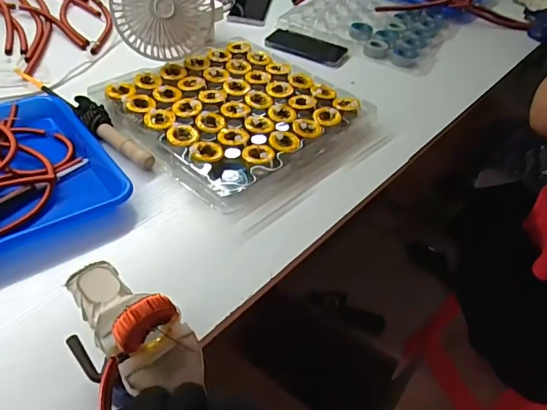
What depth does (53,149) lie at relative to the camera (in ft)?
1.963

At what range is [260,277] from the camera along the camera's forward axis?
0.483 metres

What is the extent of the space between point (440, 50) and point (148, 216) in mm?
700

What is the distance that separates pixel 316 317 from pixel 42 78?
636mm

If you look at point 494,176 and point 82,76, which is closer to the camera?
point 82,76

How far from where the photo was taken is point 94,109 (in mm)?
619

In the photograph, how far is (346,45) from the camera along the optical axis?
887mm

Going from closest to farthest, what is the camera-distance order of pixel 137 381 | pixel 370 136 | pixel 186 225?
pixel 137 381 → pixel 186 225 → pixel 370 136

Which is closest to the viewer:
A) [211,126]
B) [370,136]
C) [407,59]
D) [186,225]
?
[186,225]

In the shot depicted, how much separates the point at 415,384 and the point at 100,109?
1.008 metres

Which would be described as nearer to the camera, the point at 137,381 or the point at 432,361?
the point at 137,381

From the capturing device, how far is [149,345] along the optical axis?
0.312 metres

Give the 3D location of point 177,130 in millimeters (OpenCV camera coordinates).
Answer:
(-121, -94, 589)

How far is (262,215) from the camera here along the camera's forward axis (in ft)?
1.818

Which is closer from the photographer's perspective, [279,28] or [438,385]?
[279,28]

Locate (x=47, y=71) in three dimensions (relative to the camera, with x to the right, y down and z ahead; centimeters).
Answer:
(-35.4, -20.9, 73.2)

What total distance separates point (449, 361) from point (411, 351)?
9.9 cm

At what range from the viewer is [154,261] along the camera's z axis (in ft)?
1.586

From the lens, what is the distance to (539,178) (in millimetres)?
843

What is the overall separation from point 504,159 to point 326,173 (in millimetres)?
466

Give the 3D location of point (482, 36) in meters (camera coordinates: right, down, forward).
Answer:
(0.434, -0.349, 0.970)

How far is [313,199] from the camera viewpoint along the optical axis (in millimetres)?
585

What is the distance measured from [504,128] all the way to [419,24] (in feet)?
1.070
